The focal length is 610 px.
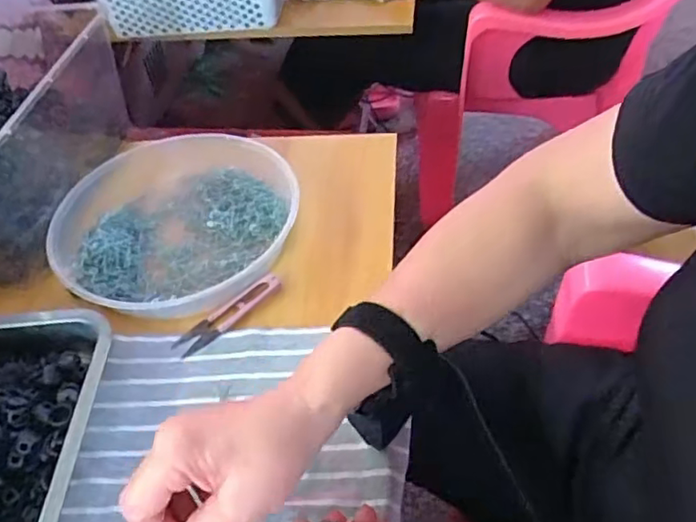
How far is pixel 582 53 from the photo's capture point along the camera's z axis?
38.96 inches

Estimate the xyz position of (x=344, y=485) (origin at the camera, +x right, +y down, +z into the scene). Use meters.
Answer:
(-0.002, 0.150, 0.411)

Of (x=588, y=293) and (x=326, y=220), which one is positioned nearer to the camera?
(x=588, y=293)

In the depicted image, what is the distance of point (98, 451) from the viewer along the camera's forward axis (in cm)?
43.9

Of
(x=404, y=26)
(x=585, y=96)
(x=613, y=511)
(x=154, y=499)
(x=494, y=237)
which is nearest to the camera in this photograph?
(x=154, y=499)

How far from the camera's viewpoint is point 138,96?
1.464 m

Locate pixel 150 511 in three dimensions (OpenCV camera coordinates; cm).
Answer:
(-10.6, 13.4, 32.7)

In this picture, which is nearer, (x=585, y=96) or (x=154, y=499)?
(x=154, y=499)

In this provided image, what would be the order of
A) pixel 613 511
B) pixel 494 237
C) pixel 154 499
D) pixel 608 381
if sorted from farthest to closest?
pixel 608 381 > pixel 613 511 > pixel 494 237 > pixel 154 499

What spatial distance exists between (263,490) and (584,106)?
0.990m

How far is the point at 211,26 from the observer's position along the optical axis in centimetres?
93.5

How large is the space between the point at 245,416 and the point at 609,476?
305 millimetres

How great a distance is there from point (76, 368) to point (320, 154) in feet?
1.107

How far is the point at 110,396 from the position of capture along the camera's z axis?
18.47 inches

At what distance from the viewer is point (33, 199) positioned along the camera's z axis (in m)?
0.612

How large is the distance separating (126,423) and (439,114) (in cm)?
82.6

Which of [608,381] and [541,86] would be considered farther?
[541,86]

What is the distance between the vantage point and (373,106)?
1480 millimetres

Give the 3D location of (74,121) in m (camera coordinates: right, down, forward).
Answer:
(-0.307, -0.157, 0.672)

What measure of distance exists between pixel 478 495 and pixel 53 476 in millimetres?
363

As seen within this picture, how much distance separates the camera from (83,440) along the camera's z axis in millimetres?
441

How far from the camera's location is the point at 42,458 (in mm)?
414

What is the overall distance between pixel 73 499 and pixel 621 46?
991 mm
